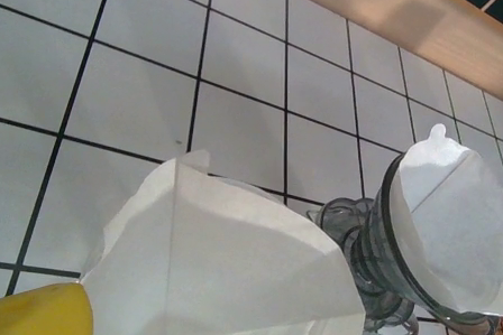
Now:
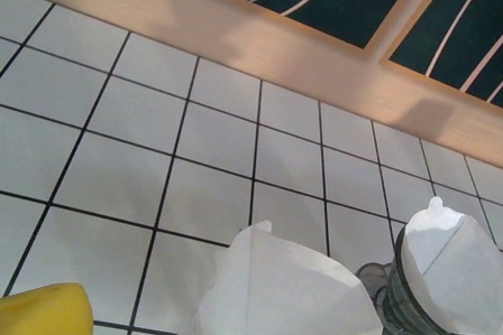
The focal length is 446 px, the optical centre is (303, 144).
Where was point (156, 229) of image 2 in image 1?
[62, 135]
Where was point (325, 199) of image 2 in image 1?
[285, 110]
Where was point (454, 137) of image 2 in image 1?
[436, 48]
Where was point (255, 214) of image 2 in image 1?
[198, 123]
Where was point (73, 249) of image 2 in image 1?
out of view
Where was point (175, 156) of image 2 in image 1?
[94, 40]
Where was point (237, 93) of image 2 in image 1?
out of view
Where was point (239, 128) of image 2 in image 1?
[184, 11]
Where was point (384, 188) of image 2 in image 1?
[355, 101]
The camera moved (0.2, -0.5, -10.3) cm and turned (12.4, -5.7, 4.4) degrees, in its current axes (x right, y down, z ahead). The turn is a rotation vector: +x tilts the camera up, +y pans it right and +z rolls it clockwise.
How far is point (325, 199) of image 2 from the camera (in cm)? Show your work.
Match in image 1: (285, 110)
Lens distortion: small
With the camera's turn undone = (285, 110) rotated by (-12.4, 5.7, -4.4) degrees = (331, 207)
Disparity in y = 207 - 199 = 8 px, too small to triangulate
Depth ≈ 57.9 cm
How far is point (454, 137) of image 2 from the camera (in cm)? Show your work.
Match in image 1: (436, 48)
Lens distortion: small
With the camera's turn undone = (436, 48) rotated by (-12.4, 5.7, -4.4) degrees = (478, 133)
Disparity in x = 478 - 454 = 24 px
Pixels from centre = 478 - 303 = 175 px
Depth = (focal length * move right - pixels from centre * move ahead) / disparity = (446 * 0.2 - 175 * (-10.3)) / 24 = (89.2 - (-1802.5)) / 24 = 1891.7 / 24 = 78.8 cm
